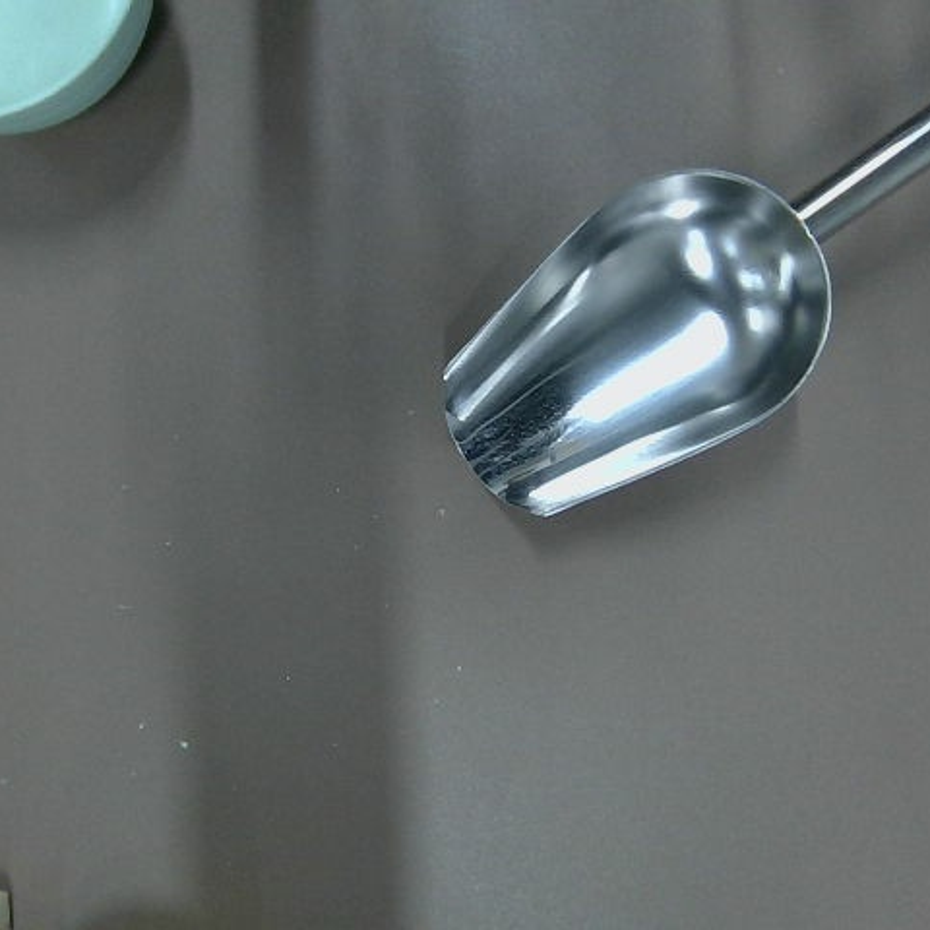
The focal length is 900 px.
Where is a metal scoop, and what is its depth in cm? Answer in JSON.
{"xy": [673, 324], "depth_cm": 34.1}
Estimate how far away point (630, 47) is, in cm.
36.5
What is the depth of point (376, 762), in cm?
36.0
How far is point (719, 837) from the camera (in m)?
0.35
